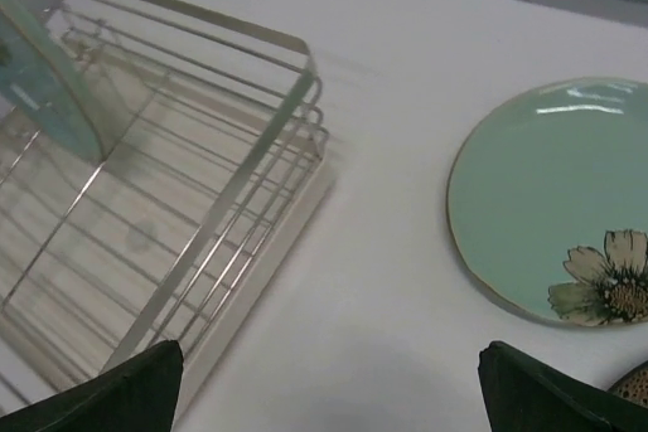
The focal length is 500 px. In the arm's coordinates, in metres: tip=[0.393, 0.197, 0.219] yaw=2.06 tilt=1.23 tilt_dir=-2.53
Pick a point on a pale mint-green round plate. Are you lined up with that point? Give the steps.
Pale mint-green round plate: pixel (591, 185)
Spot straight below the gripper: (433, 414)
Gap right in the image ≈ 0.133 m
Gap up in the image ≈ 0.164 m
Image right, in the arm's axes = (cos(yaw), sin(yaw)) = (cos(2.06), sin(2.06)) = (-0.470, 0.883)
Image up, in the arm's axes = (-sin(yaw), cos(yaw)) = (-0.883, -0.470)
Move = gap right × image right + gap up × image up = 0.133 × (-0.470, 0.883) + 0.164 × (-0.883, -0.470) = (-0.207, 0.040) m
Goal = tip + move = (0.393, 0.197) + (-0.207, 0.040) = (0.186, 0.237) m
Distance to move = √((-0.207)² + 0.040²) = 0.211 m
Lined up (within 0.02 m)? 0.211 ≥ 0.02, so no
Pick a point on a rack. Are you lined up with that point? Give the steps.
Rack: pixel (91, 263)
Spot straight below the gripper: (433, 414)
Gap right in the image ≈ -0.309 m
Gap up in the image ≈ 0.147 m
Image right, in the arm's axes = (cos(yaw), sin(yaw)) = (cos(2.06), sin(2.06)) = (-0.470, 0.883)
Image up, in the arm's axes = (-sin(yaw), cos(yaw)) = (-0.883, -0.470)
Move = gap right × image right + gap up × image up = -0.309 × (-0.470, 0.883) + 0.147 × (-0.883, -0.470) = (0.015, -0.342) m
Goal = tip + move = (0.393, 0.197) + (0.015, -0.342) = (0.408, -0.145) m
Distance to move = √(0.015² + (-0.342)²) = 0.342 m
Lined up (within 0.02 m)? 0.342 ≥ 0.02, so no
